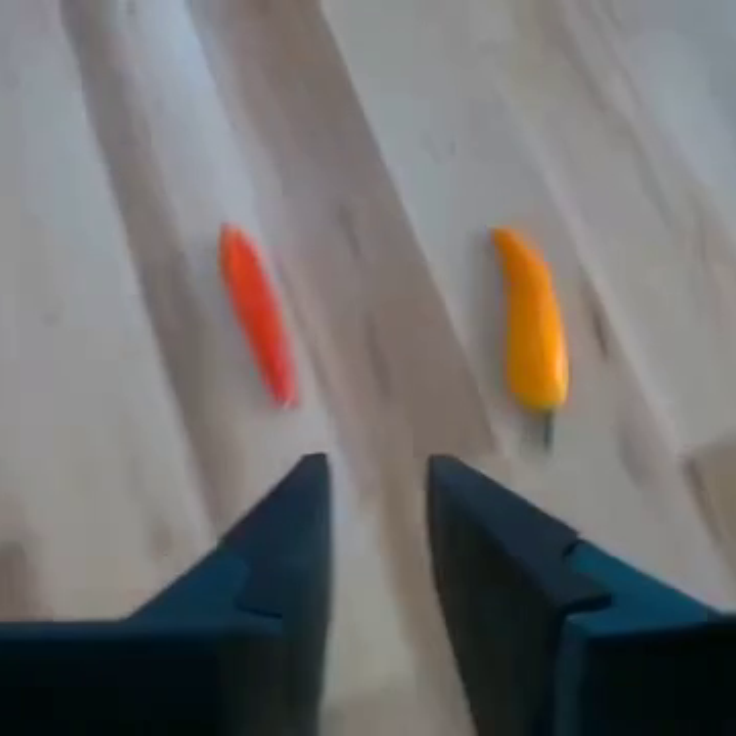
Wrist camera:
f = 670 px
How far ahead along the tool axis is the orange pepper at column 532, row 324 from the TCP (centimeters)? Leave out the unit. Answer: 8.6
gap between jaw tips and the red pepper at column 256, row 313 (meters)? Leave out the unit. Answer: 0.101
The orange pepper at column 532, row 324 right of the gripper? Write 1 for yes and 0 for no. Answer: 1
